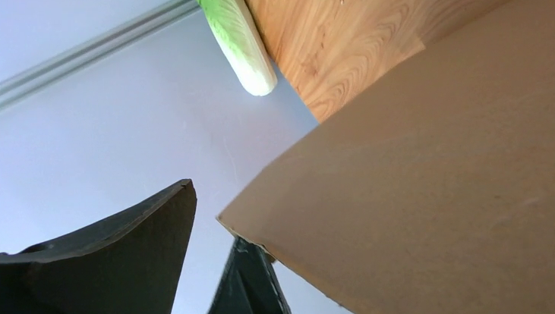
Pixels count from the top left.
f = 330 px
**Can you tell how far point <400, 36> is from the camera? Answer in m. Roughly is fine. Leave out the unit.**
0.36

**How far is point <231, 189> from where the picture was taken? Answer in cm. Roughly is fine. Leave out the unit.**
66

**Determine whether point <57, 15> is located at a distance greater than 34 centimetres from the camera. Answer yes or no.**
yes

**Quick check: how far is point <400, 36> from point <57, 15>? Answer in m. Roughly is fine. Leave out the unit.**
0.54

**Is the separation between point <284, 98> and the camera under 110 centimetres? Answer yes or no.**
yes

